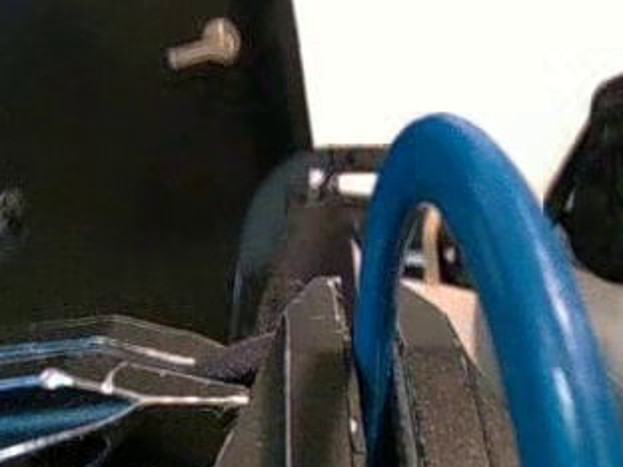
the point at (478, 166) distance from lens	63 mm
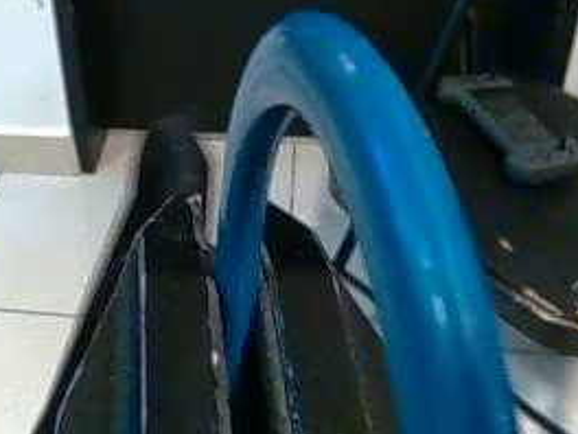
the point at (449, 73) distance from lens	1113 mm
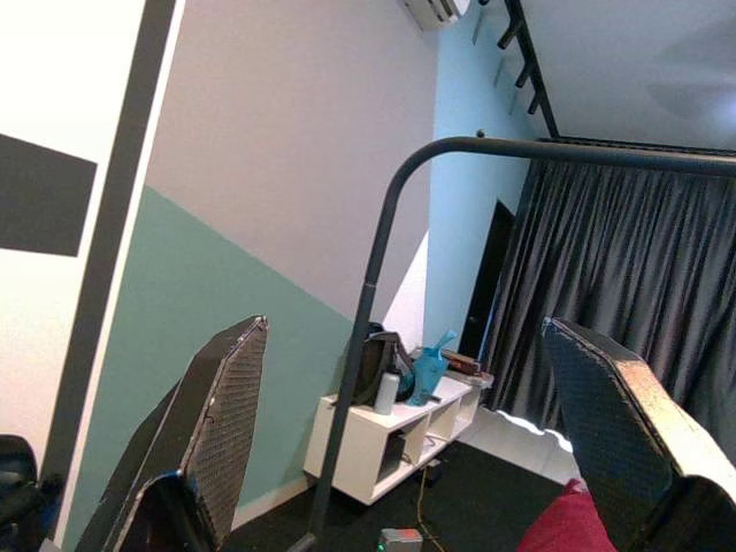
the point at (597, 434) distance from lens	84 mm
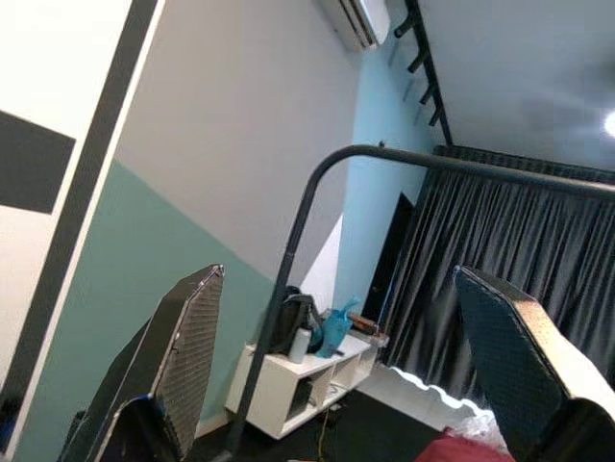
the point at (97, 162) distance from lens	1025 mm
